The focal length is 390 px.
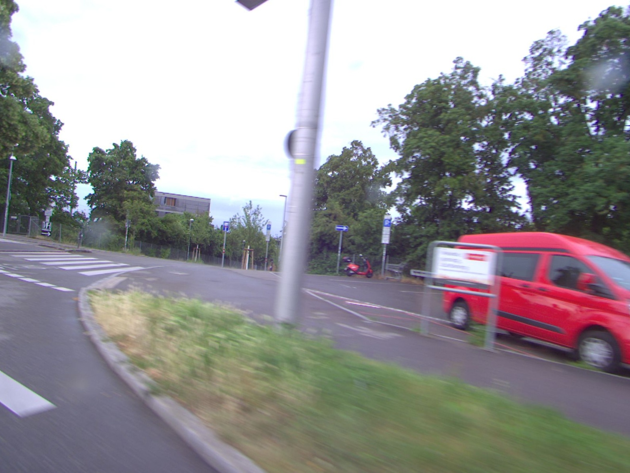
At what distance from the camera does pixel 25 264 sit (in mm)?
11446

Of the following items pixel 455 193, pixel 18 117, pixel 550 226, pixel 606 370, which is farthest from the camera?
pixel 550 226

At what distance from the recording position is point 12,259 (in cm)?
1236

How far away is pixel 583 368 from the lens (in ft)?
19.3

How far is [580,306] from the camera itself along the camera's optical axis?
667 centimetres

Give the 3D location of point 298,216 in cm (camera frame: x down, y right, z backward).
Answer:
(-25, -22, -511)

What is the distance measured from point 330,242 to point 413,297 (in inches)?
438

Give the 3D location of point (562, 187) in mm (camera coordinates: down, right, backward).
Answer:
(-2171, 11340, -18168)

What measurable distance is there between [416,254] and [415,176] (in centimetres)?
421

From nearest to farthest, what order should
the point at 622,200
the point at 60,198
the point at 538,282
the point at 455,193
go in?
the point at 538,282
the point at 622,200
the point at 455,193
the point at 60,198

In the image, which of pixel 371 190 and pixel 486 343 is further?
pixel 371 190

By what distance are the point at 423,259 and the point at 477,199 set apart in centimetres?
408

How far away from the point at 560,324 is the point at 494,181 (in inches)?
693

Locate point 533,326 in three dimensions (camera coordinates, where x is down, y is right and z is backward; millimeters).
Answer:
(1647, 4155, -7464)

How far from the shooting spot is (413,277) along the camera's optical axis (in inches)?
853

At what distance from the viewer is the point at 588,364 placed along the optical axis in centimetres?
604

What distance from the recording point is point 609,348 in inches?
241

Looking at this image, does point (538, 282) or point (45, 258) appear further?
point (45, 258)

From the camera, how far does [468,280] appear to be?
258 inches

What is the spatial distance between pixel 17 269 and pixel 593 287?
13.0m

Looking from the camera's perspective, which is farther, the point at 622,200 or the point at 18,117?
the point at 622,200

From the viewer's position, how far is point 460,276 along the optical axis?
6622 mm

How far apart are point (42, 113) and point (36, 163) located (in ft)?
13.0
